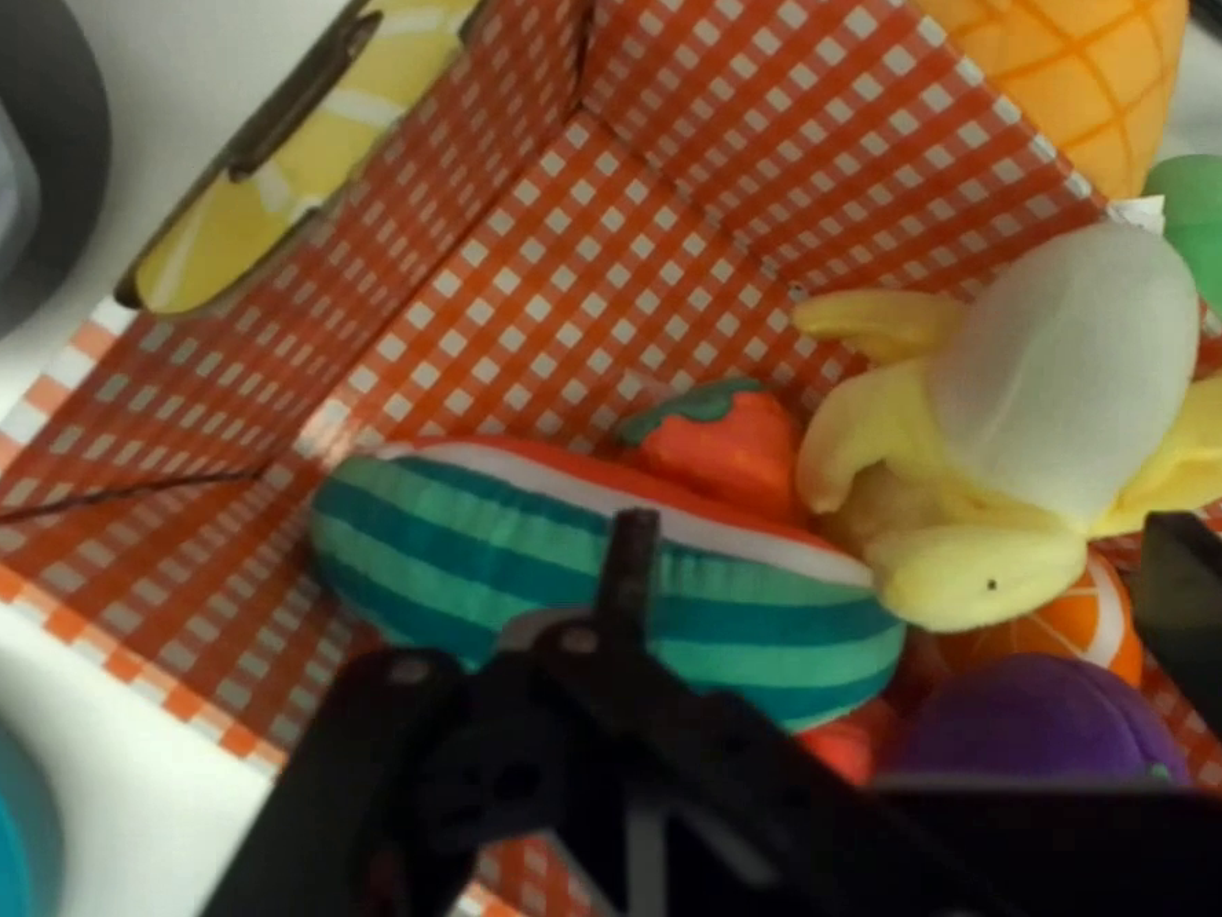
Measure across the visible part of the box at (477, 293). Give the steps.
True span ≈ 18.2 cm
Edges: (12, 604), (909, 5)
Span in pixels = √((909 − 12)² + (604 − 5)²) = 1079 px
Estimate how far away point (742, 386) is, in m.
0.238
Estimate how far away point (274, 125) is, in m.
0.161
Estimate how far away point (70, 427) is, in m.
0.161
